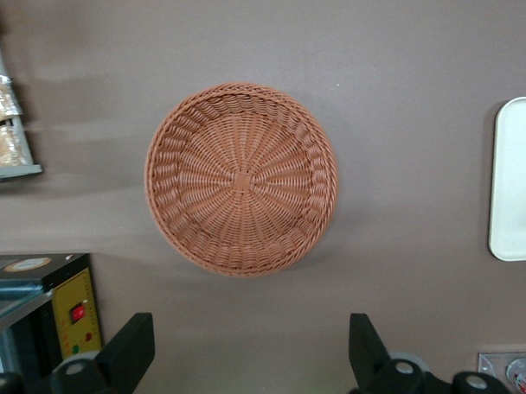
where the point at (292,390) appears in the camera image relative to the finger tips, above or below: Below
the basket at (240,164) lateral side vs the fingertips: Left
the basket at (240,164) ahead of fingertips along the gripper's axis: 39 cm
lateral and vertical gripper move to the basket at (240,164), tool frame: Left 5 cm and up 6 cm
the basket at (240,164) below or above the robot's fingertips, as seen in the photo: Above
